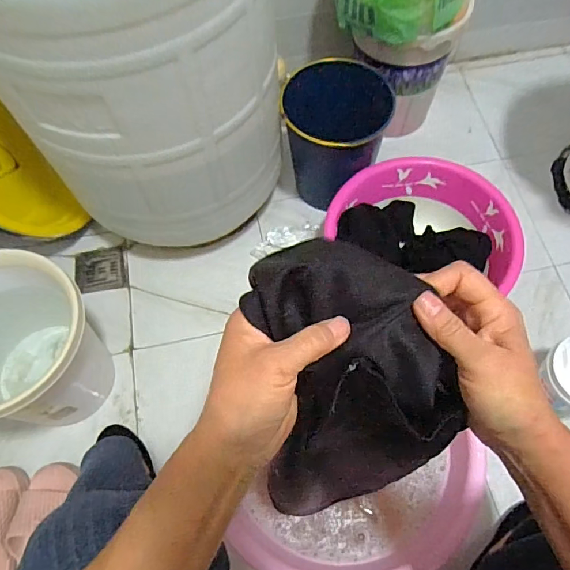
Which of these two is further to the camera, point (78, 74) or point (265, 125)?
point (265, 125)

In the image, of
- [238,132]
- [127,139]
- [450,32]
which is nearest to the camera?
[127,139]

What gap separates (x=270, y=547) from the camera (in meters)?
0.609

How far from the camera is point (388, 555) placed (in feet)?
2.010

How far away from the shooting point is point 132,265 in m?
0.985

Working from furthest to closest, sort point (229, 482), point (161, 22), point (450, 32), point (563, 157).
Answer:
point (563, 157) > point (450, 32) > point (161, 22) > point (229, 482)

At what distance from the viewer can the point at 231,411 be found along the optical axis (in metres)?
0.250

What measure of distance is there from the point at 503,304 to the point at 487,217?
0.665 metres

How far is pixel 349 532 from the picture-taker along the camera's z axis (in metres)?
0.635

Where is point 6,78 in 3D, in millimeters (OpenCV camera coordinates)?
(-356, -259, 618)

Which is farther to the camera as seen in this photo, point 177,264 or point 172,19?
point 177,264

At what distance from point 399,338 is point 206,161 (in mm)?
534

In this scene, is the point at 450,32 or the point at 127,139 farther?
the point at 450,32

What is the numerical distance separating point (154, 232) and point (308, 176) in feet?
1.109

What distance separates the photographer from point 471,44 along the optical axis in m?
1.180

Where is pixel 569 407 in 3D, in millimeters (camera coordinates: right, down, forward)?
(476, 206, 701)

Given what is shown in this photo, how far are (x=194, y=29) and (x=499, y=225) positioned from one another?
615 millimetres

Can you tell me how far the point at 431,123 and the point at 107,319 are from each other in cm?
89.0

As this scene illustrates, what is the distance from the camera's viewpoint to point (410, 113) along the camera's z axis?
42.45 inches

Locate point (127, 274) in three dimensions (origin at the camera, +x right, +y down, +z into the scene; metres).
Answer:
(-0.338, -0.016, 0.986)

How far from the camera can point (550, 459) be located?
25.4 cm

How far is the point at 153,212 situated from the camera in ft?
2.616

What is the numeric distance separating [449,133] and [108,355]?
921 mm
